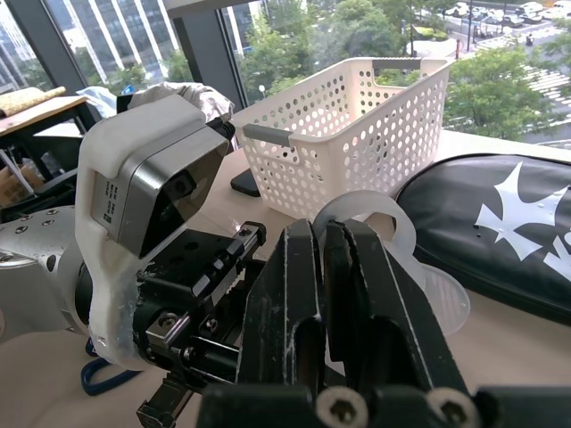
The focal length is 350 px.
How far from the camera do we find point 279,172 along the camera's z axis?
392mm

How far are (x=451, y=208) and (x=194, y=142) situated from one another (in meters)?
0.303

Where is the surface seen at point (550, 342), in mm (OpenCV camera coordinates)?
(183, 87, 236)

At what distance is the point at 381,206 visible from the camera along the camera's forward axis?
109 millimetres

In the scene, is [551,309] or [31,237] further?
[551,309]

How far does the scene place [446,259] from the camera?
11.95 inches

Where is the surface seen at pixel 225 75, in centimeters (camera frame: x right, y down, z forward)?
(-18.1, -45.6, 115.7)

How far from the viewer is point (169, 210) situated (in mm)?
133

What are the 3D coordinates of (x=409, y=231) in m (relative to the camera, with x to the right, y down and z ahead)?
(0.045, 0.006, 0.123)

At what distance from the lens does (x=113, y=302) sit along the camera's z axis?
0.460 feet

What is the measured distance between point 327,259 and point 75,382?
1.124 feet

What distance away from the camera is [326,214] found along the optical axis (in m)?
0.106

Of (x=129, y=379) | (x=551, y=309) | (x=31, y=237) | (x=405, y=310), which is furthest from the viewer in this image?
(x=129, y=379)

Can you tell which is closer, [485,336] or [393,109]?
[485,336]

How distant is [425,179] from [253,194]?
0.728 ft

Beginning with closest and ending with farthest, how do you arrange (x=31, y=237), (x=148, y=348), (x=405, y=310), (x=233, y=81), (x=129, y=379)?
1. (x=405, y=310)
2. (x=148, y=348)
3. (x=31, y=237)
4. (x=129, y=379)
5. (x=233, y=81)

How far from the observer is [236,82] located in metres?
1.192

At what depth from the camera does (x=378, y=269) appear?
0.069 meters

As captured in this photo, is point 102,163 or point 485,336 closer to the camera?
point 102,163

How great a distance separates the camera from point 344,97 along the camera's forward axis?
500 millimetres

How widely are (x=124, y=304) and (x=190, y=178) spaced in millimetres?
60

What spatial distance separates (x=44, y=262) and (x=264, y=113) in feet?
1.097

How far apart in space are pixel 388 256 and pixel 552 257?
0.280 m
